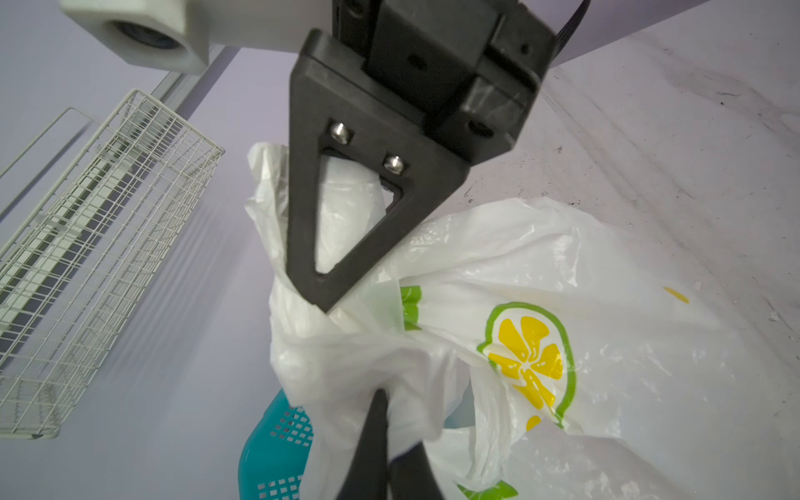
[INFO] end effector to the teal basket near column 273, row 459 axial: 16.3 cm
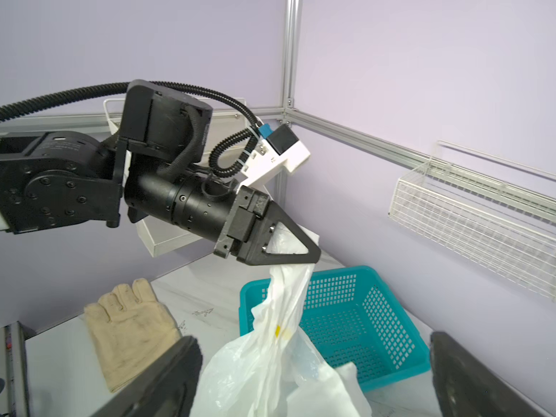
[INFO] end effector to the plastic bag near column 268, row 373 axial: 9.4 cm
